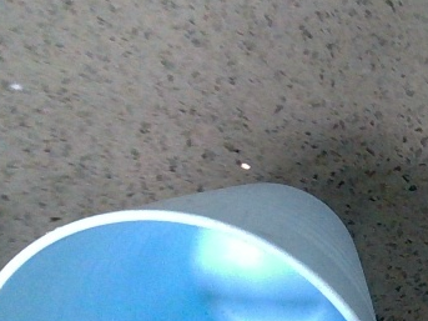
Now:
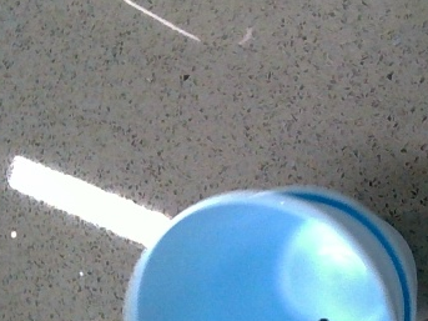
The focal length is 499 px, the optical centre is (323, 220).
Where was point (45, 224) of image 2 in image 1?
out of view
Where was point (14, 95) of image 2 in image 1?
out of view
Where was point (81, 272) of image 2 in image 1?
out of view
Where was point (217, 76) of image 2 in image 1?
out of view
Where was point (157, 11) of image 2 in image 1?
out of view
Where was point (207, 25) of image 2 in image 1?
out of view
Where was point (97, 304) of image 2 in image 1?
out of view
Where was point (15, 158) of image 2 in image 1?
out of view
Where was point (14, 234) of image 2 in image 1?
out of view
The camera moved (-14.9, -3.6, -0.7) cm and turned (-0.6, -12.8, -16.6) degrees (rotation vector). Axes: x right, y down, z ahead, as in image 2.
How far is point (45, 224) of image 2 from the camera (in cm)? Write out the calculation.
Same point in image 1: out of view, so can't triangulate
Depth by eye ≈ 29.7 cm
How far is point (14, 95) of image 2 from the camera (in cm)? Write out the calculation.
Same point in image 1: out of view, so can't triangulate
Depth by eye ≈ 30.9 cm
